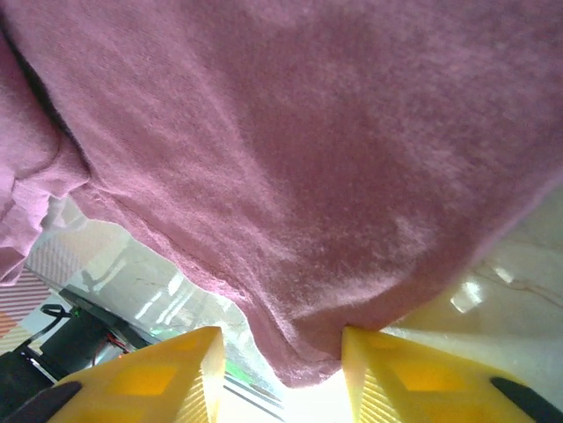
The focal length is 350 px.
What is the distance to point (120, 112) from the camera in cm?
8.7

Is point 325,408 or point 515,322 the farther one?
point 325,408

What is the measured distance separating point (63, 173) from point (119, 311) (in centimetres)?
26.5

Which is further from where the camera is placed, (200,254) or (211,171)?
(200,254)

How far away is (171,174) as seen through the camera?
9.3 centimetres

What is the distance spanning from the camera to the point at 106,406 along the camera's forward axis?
0.187ft

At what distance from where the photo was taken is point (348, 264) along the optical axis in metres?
0.08

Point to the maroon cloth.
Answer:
(308,132)

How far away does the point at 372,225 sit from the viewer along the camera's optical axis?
0.229 ft

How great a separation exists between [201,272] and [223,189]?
3.8 centimetres

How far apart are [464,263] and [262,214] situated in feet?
0.14

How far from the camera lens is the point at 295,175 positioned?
0.07 m

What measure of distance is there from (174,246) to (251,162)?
0.05 metres

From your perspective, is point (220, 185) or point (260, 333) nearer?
point (220, 185)

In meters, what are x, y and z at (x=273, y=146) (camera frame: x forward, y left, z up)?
(0.070, 0.001, 0.013)

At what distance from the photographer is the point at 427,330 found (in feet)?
0.27

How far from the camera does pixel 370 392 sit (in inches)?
2.66

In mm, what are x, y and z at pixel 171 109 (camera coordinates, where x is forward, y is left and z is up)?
(78, 24, 23)
